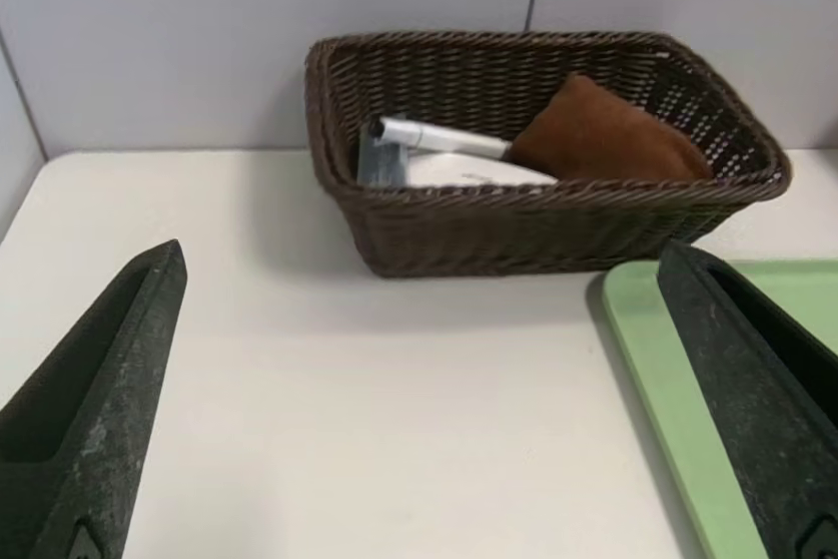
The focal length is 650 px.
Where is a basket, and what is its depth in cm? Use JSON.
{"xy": [466, 79], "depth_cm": 50.4}
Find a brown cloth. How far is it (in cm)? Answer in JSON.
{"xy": [591, 139], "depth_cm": 45.6}
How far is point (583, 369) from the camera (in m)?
0.400
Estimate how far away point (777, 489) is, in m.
0.084
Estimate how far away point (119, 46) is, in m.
0.498
